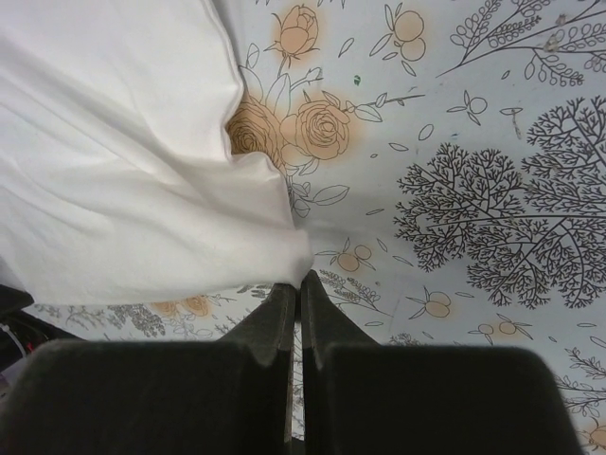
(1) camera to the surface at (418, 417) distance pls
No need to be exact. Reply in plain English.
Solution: Looks like 0.03 m.
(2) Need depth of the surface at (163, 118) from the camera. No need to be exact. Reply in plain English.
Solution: Somewhere near 0.20 m.
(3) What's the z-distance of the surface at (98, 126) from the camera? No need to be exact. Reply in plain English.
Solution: 0.22 m or so.
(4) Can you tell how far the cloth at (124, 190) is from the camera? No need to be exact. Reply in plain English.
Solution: Roughly 0.24 m from the viewpoint.
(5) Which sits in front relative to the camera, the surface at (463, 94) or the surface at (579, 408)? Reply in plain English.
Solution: The surface at (463, 94) is in front.
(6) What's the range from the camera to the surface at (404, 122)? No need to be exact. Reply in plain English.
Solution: Depth: 0.14 m.
